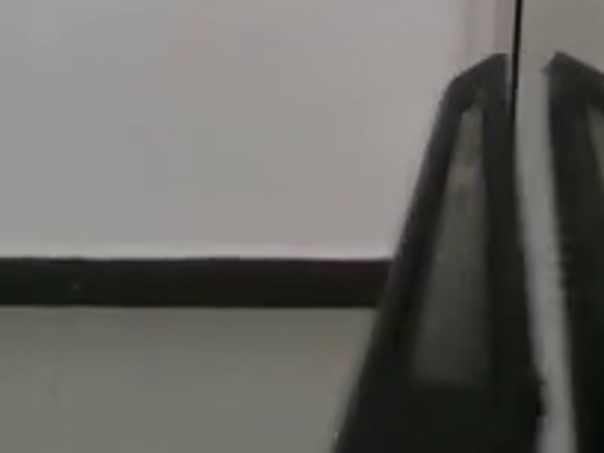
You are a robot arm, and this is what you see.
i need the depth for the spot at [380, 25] 0.82 m
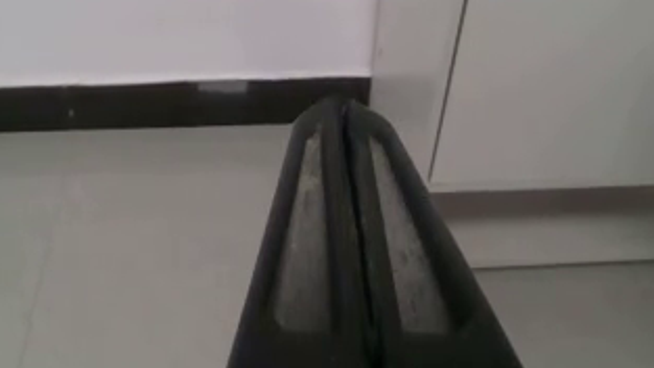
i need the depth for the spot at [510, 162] 0.72 m
